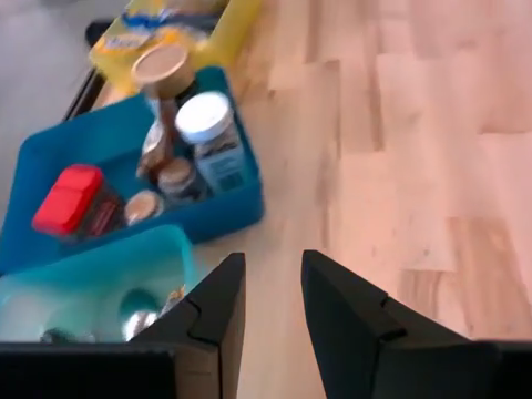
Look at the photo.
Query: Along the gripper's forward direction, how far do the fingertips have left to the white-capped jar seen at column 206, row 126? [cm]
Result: roughly 19.3 centimeters
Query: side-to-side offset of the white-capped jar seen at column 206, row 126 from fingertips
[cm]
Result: 3.8 centimeters to the left
